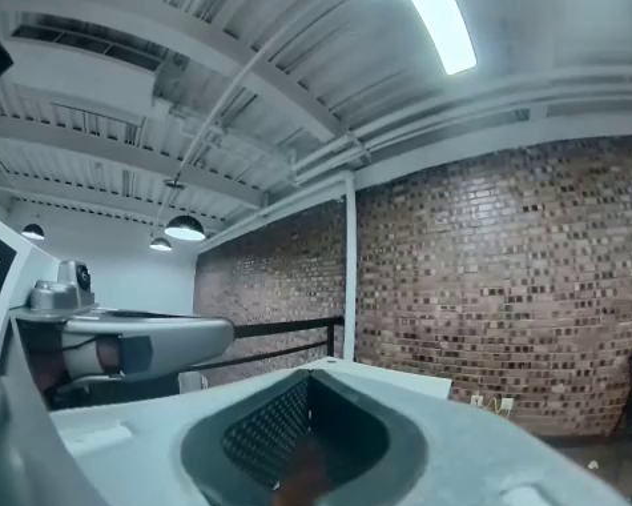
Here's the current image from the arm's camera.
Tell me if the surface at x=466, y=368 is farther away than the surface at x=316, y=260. No.
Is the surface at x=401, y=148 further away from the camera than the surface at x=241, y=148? No.
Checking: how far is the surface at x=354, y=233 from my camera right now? 6.6 ft.
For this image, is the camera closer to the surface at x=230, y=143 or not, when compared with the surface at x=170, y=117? No.
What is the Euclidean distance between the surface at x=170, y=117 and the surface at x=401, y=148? 7.5 ft.
